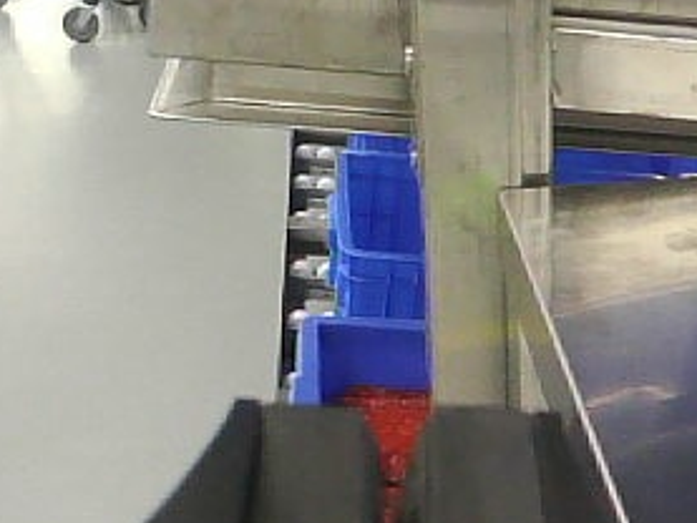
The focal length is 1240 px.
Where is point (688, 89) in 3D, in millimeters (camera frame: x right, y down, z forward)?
(166, -84, 603)

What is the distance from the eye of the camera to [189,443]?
5.603ft

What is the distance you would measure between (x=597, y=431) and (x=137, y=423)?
4.692ft

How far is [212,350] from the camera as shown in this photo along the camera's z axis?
6.338ft

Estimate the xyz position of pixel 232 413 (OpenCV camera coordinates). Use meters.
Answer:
(-0.010, 0.014, 0.111)

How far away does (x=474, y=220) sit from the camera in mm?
583

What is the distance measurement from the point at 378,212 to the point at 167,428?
0.56m

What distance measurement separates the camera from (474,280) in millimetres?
593

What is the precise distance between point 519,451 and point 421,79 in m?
0.46

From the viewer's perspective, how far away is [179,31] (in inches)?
23.13

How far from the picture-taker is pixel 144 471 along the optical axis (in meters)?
1.64

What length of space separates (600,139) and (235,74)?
0.18 meters

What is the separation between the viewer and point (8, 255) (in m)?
2.32

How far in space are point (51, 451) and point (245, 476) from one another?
5.431ft

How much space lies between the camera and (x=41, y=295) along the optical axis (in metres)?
2.15

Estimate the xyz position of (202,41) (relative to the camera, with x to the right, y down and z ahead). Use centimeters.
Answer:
(-6.9, -10.5, 58.9)

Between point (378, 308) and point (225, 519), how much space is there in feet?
3.36

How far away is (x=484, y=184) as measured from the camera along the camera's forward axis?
57.7 centimetres
